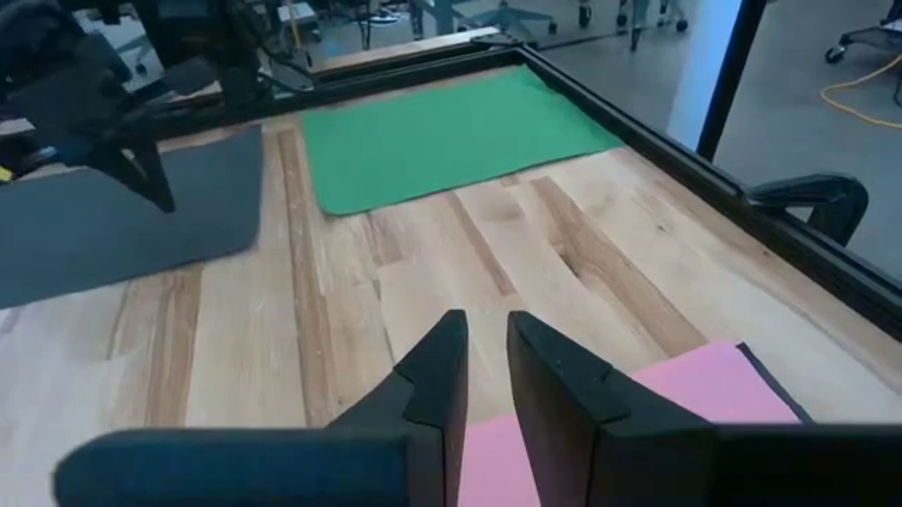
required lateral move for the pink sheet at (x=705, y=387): right
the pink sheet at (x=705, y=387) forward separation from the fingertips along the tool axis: 117 millimeters
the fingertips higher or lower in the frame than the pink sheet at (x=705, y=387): higher
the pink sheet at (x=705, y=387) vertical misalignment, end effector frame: down: 102 millimeters
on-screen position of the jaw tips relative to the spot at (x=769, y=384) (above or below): above
